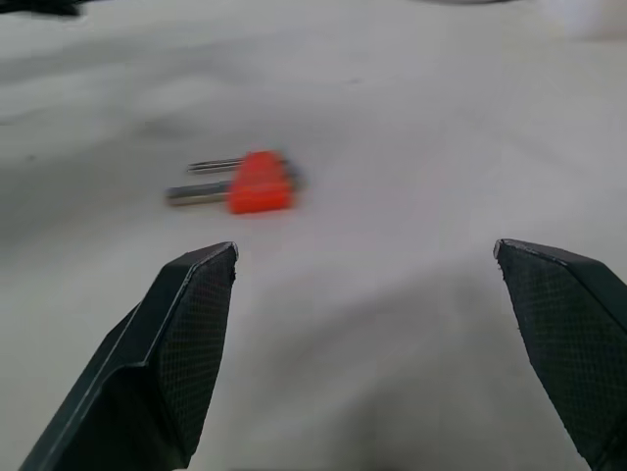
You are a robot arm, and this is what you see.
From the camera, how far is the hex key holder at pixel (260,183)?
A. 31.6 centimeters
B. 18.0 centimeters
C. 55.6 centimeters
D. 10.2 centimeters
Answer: B
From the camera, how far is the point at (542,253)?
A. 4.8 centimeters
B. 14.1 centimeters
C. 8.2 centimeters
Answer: C
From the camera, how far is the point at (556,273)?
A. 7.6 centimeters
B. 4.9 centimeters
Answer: A
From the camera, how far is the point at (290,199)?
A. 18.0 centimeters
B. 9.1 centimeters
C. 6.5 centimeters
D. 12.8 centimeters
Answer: A
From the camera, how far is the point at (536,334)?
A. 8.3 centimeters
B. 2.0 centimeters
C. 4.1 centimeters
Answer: A
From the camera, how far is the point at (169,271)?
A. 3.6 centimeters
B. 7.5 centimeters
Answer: B
